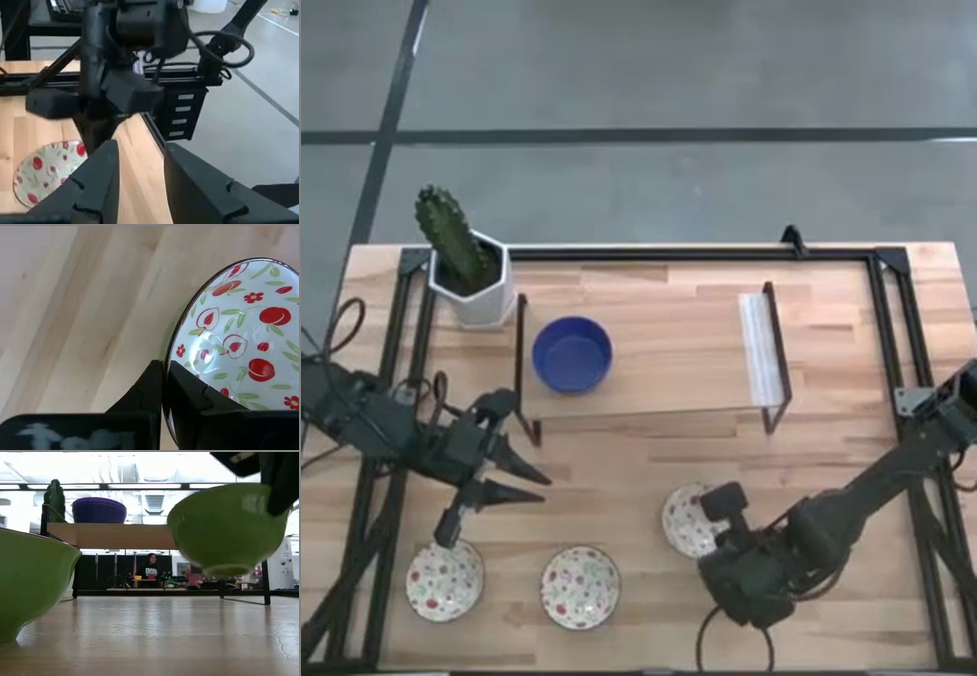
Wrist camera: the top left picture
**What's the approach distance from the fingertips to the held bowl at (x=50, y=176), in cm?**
About 32.6 centimeters, forward only.

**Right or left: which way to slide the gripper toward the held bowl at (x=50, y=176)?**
That's left.

